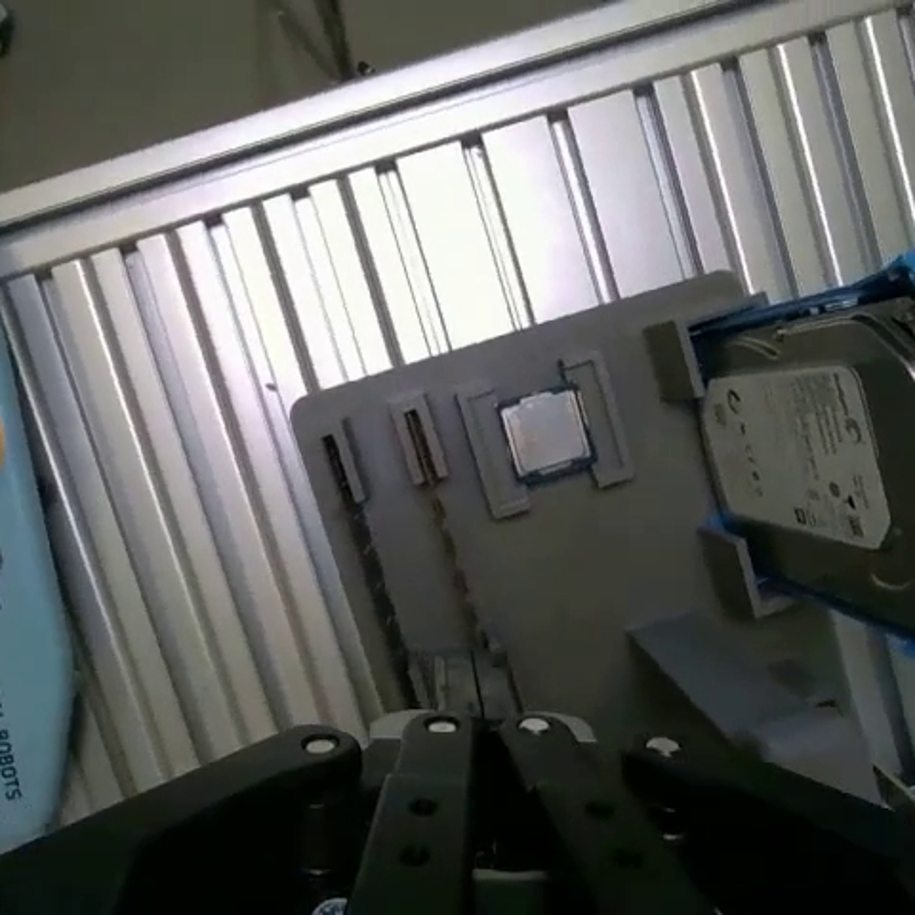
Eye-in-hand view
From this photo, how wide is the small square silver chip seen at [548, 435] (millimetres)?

33 millimeters

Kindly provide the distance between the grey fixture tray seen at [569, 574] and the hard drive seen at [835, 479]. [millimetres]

127 millimeters

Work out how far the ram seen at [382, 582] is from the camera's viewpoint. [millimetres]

336 millimeters

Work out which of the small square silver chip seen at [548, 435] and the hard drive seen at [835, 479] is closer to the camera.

the hard drive

